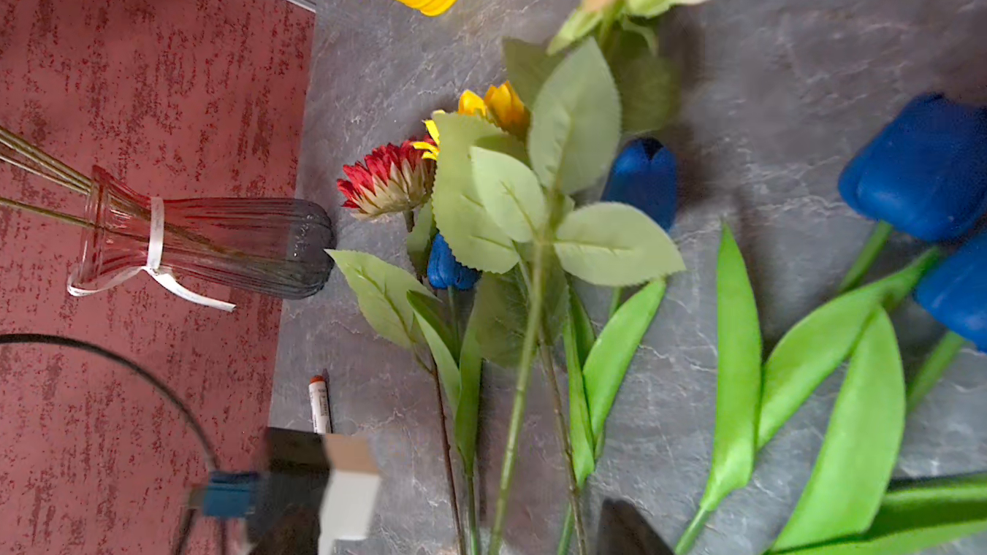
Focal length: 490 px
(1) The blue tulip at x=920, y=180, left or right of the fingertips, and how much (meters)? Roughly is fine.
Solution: Right 0.14 meters.
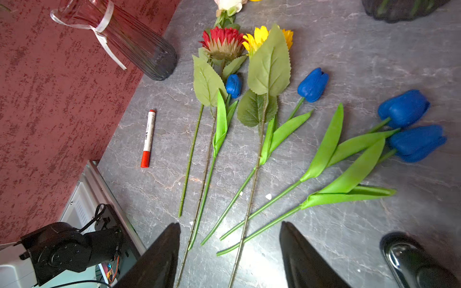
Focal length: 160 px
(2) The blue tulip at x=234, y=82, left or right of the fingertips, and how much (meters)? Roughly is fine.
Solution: Right 0.01 meters.
